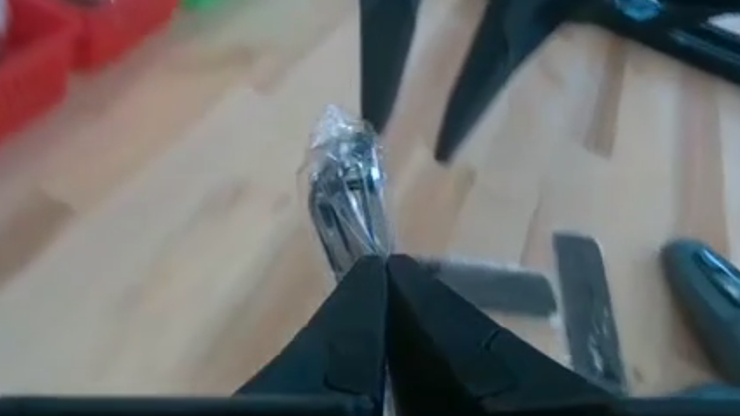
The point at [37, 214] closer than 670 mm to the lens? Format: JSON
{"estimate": true}
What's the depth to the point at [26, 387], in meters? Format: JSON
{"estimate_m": 0.233}
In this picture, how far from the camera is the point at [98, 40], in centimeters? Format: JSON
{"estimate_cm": 33.5}
